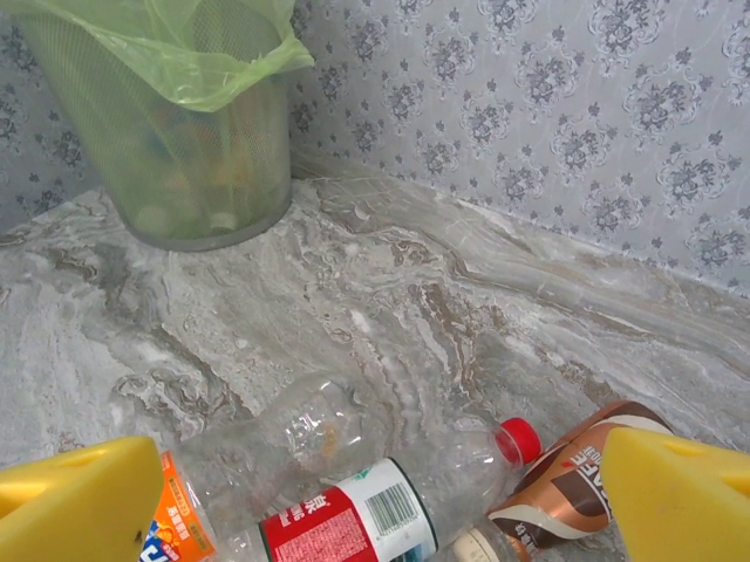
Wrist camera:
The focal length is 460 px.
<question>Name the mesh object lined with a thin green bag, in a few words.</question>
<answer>a trash bin</answer>
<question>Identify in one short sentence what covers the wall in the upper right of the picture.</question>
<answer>It is grey wallpaper with a floral pattern.</answer>
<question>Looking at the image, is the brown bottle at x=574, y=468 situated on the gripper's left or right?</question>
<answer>right</answer>
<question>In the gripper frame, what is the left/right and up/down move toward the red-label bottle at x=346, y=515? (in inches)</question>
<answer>0.7 to the left, then 6.5 down</answer>
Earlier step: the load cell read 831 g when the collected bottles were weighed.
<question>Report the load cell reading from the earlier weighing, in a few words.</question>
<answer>831 g</answer>
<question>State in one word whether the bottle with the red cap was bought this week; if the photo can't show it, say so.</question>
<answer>Unknown</answer>
